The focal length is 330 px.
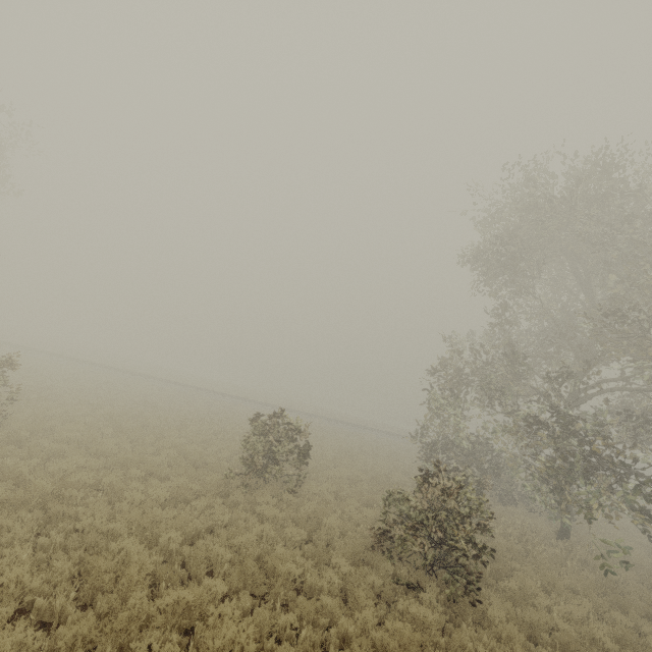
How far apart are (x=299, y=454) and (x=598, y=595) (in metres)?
11.3

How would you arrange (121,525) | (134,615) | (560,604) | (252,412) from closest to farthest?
(134,615), (121,525), (560,604), (252,412)

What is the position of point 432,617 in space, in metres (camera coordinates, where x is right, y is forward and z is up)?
(2.27, 6.94, -6.21)

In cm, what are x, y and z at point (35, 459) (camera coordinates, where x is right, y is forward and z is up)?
(-879, 985, -405)

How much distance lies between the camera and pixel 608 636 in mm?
8086

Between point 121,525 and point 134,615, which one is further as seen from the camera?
point 121,525

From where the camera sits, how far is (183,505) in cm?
985

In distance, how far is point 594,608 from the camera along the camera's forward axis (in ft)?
29.6

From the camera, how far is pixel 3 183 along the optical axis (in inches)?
953

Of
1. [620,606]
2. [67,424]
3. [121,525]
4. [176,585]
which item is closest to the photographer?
[176,585]

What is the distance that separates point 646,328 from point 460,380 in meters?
7.59

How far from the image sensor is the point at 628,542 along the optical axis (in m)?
17.5

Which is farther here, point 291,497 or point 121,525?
point 291,497

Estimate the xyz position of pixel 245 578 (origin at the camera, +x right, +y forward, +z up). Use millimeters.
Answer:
(-1766, 7109, -5499)

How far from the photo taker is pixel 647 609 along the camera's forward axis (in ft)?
34.2

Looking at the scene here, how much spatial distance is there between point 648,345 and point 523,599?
32.8 feet

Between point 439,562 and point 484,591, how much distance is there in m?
1.39

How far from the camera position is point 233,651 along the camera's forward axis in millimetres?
5164

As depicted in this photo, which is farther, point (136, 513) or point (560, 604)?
point (560, 604)

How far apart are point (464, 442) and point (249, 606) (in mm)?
12489

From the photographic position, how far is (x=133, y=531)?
754cm
